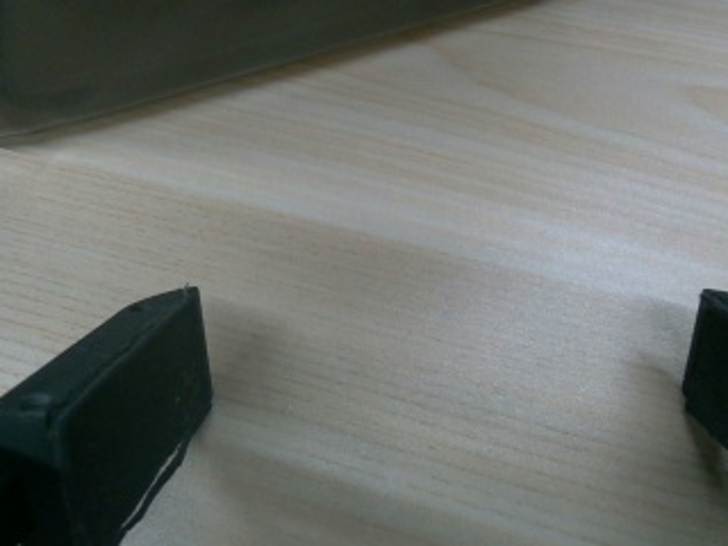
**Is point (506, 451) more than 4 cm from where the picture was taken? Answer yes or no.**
Yes

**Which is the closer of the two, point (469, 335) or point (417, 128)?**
point (469, 335)

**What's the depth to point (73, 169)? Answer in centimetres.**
12.6

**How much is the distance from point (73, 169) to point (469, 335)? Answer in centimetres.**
10.3

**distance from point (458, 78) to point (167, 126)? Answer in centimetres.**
7.7

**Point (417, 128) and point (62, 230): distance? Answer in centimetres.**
8.7

